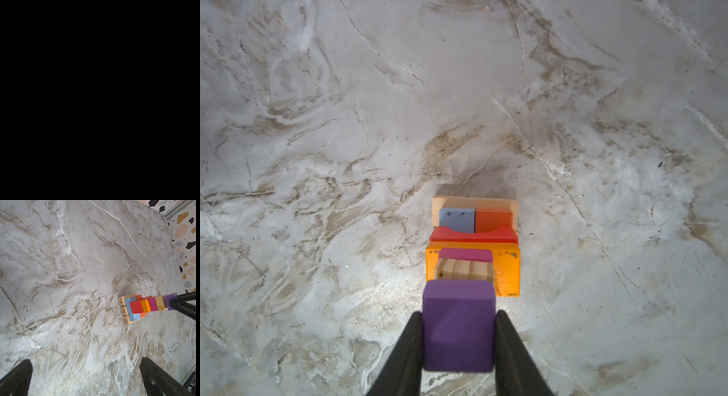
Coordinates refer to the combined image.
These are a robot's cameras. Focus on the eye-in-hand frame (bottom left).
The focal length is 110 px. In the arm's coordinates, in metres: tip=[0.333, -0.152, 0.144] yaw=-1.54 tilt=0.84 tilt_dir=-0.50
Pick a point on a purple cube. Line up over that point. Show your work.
Purple cube: at (167, 300)
Spot straight below the gripper: (50, 346)
Offset right in the picture: about 0.207 m
Offset up in the picture: about 0.086 m
Picture right, in the arm's axes = (cos(yaw), sin(yaw)) = (cos(-1.54), sin(-1.54)) = (0.031, -1.000)
Picture up, in the arm's axes = (-sin(yaw), cos(yaw)) = (1.000, 0.031)
Move = offset right * picture right + offset up * picture up = 0.207 * (0.031, -1.000) + 0.086 * (1.000, 0.031) = (0.092, -0.204) m
Goal = tip + move = (0.333, -0.152) + (0.092, -0.204) = (0.425, -0.356) m
Distance to move = sqrt(0.092^2 + (-0.204)^2) = 0.224 m
Lined up to begin with (within 0.02 m)? 0.224 >= 0.02, so no
